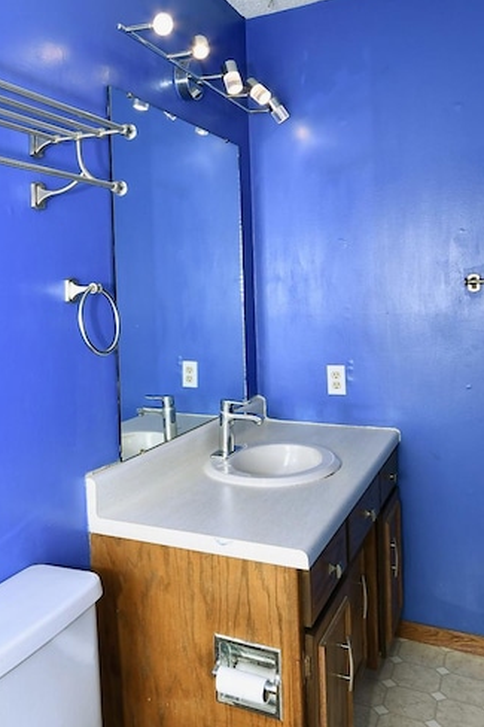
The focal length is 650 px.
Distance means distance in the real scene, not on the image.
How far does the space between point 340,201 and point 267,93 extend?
51 centimetres

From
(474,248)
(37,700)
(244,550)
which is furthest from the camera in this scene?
(474,248)

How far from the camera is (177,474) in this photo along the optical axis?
198 cm

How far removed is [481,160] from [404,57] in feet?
1.55

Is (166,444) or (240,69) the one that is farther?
(240,69)

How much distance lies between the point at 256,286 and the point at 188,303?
23.3 inches

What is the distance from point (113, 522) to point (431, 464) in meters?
1.34

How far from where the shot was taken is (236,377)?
2470mm

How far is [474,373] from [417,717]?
3.60 ft

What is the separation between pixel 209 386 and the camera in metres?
2.27

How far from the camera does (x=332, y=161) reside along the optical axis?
2.50 m

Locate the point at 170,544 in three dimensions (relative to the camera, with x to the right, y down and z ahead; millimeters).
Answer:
(-171, 404, 1528)

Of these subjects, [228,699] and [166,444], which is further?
[166,444]

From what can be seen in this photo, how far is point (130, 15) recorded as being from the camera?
68.4 inches

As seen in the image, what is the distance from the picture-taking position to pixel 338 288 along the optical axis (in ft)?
8.34

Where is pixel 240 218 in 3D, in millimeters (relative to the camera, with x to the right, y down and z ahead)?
(-14, -581, 2552)

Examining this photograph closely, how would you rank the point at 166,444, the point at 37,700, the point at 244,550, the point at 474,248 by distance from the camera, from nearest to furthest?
the point at 37,700
the point at 244,550
the point at 166,444
the point at 474,248

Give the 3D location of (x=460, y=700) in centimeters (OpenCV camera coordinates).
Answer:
(67, 104, 227)

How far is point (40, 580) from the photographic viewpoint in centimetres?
133

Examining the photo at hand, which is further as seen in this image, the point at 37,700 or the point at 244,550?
the point at 244,550

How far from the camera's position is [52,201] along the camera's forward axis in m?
1.43

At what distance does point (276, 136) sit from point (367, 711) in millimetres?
2019

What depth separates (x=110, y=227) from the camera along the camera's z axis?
1.65 meters
